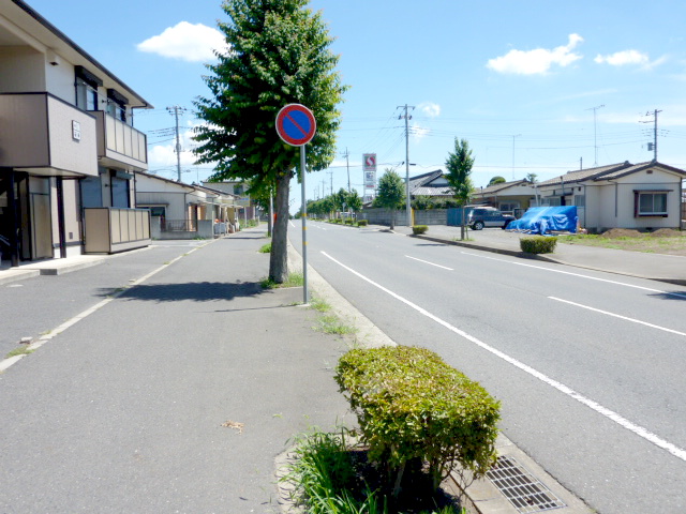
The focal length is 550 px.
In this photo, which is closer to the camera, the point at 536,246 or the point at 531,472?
the point at 531,472

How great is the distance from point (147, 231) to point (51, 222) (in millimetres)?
8987

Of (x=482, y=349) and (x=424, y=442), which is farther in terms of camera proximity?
(x=482, y=349)

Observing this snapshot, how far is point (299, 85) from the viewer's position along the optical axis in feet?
35.5

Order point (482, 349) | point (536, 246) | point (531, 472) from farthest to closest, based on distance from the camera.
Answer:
point (536, 246), point (482, 349), point (531, 472)

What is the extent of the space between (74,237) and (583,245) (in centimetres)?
2217

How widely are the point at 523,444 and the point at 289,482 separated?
74.7 inches

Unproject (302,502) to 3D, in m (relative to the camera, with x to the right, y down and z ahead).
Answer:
(-0.24, 1.45, 3.25)

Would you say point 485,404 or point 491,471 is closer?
point 485,404

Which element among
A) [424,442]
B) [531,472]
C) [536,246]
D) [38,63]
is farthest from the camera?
[536,246]

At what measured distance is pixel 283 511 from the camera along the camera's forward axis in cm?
320

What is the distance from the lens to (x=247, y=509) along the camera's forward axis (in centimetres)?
321

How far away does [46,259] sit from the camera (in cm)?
1709

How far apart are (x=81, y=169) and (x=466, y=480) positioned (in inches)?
633

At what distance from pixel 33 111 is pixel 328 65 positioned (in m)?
8.11

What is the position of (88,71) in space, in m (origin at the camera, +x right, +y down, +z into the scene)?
(-9.25, -6.76, 20.08)

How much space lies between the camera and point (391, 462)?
10.3 ft

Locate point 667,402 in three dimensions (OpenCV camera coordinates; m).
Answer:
(3.02, 1.35, 5.15)

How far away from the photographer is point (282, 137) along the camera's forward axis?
361 inches

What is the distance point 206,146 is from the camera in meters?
11.7

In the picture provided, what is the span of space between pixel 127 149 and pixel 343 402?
800 inches

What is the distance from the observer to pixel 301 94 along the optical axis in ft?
35.6

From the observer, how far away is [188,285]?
12562 mm
